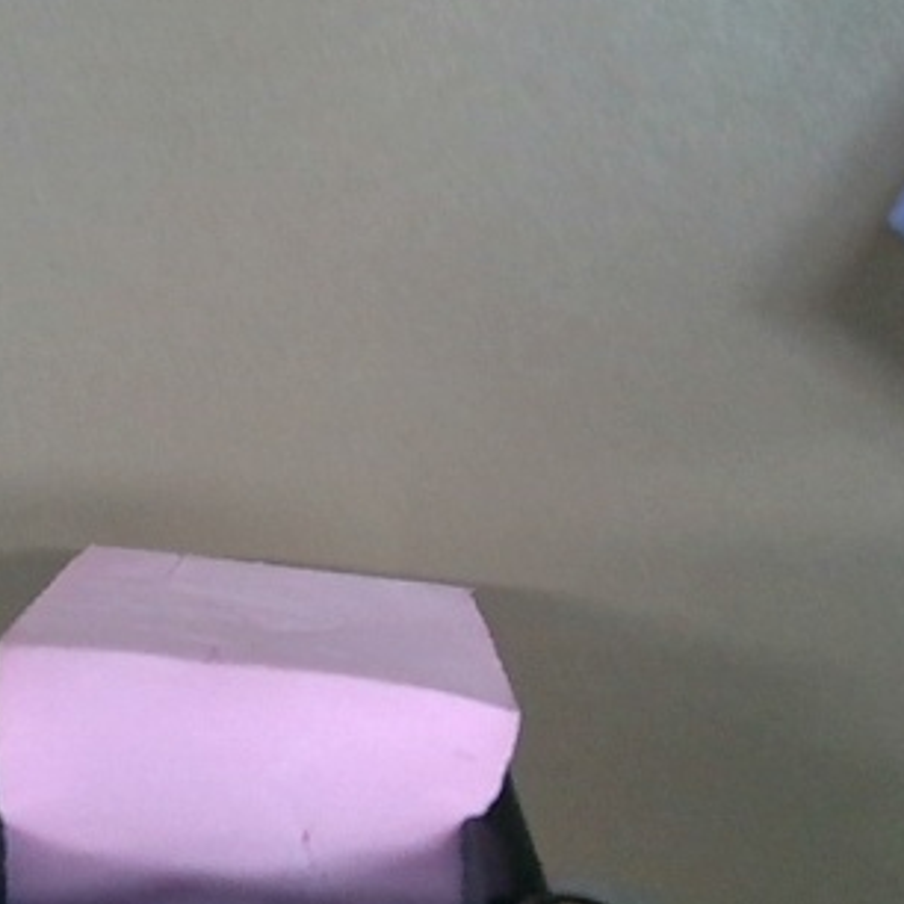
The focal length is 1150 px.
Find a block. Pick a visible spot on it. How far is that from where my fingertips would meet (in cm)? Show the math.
Where the fingertips would meet: pixel (247, 850), depth ≈ 16.4 cm
Block: pixel (246, 757), depth ≈ 12.9 cm
Ahead = object depth − fingertip depth = 12.9 − 16.4 = -3.5 cm
Right of the fingertips ≈ 0.2 cm
Down from the fingertips ≈ -2.4 cm
Straight-line distance = √(ahead² + right² + down²) = √((-3.5)² + 0.2² + (-2.4)²) = 4.2 cm
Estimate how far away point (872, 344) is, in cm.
21.2
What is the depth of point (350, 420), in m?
0.214
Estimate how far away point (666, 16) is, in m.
0.205
